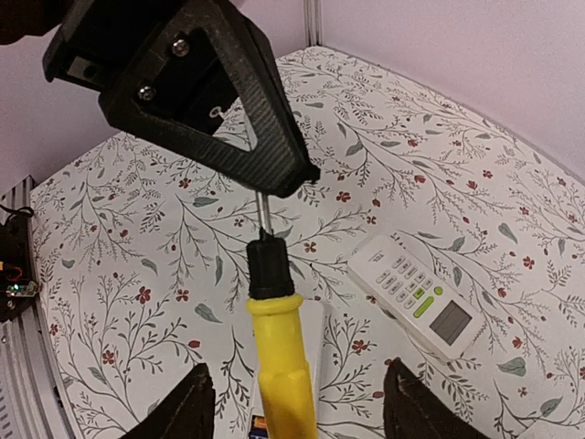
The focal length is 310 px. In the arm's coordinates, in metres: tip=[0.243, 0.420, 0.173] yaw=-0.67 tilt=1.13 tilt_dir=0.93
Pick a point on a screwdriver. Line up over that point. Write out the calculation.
Screwdriver: at (279, 338)
Where the gripper would land: (298, 377)
Offset right in the image ≈ -0.004 m
Offset up in the image ≈ 0.010 m
Image right, in the arm's axes = (cos(yaw), sin(yaw)) = (cos(-0.67), sin(-0.67)) = (0.784, -0.621)
Image up, in the arm's axes = (-sin(yaw), cos(yaw)) = (0.621, 0.784)
Move = offset right · image right + offset up · image up = -0.004 · (0.784, -0.621) + 0.010 · (0.621, 0.784) = (0.003, 0.010) m
Goal = tip + move = (0.243, 0.420) + (0.003, 0.010) = (0.246, 0.430) m
Distance to move = √(0.003² + 0.010²) = 0.010 m
Lined up before moving (within 0.02 m)? 0.010 < 0.02, so yes
